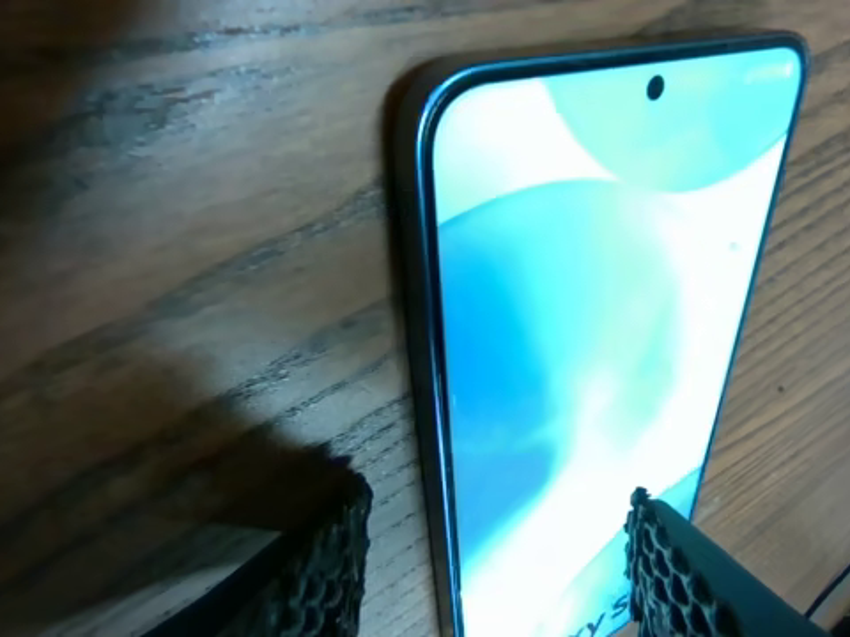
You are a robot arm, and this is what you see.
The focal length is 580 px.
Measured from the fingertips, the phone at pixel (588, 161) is 6 cm away.
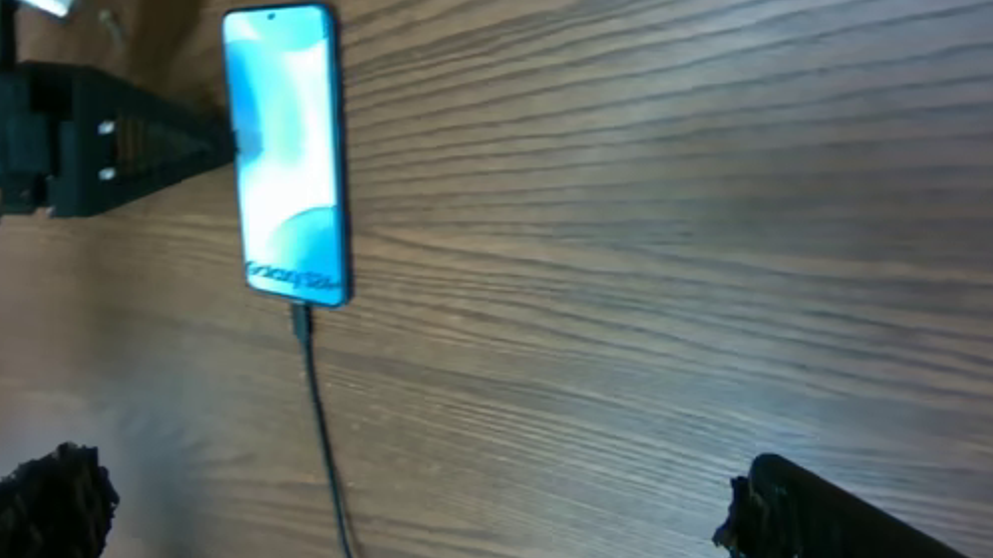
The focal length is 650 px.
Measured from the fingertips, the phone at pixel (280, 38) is 28 cm away.
